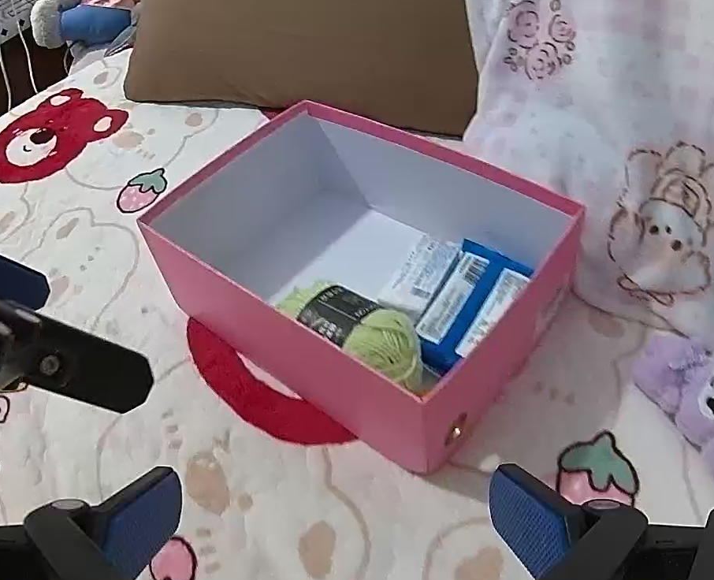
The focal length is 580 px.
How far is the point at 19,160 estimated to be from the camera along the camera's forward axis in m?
0.75

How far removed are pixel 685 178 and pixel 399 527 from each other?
13.26 inches

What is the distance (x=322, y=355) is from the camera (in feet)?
1.20

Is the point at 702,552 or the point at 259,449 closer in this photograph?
the point at 702,552

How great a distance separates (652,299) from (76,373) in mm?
432

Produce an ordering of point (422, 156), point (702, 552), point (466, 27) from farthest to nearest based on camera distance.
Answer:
1. point (466, 27)
2. point (422, 156)
3. point (702, 552)

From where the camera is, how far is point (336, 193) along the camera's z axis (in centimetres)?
60.6

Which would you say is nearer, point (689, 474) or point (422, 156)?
point (689, 474)

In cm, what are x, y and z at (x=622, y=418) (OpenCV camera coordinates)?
(19.8, 9.1, 39.8)

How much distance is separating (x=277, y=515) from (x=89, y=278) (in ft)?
1.12

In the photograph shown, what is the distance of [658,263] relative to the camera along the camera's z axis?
42.2 centimetres

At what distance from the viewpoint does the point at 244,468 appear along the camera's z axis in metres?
0.41

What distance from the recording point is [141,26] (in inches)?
30.95

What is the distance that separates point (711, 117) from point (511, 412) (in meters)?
0.28

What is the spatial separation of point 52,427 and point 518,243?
16.46 inches

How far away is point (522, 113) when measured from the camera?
0.48 meters

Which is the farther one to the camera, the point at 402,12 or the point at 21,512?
the point at 402,12

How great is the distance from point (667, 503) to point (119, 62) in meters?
1.02

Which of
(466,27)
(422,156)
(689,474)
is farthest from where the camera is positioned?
(466,27)

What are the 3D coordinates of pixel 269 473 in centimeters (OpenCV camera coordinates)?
(-6.2, 13.0, 40.2)

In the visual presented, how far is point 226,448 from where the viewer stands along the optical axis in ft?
1.37

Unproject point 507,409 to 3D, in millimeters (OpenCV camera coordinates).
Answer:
(112, 87, 421)

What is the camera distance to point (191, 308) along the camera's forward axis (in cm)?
50.1
